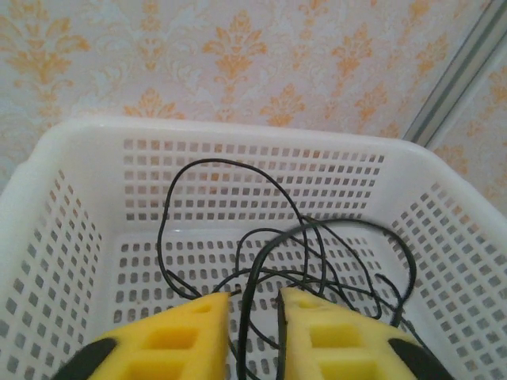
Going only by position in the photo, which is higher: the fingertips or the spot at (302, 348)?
the fingertips

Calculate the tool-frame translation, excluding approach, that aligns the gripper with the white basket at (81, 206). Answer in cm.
left: 12.4; down: 3.5

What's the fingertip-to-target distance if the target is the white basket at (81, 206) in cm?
17.9

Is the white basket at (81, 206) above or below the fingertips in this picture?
above

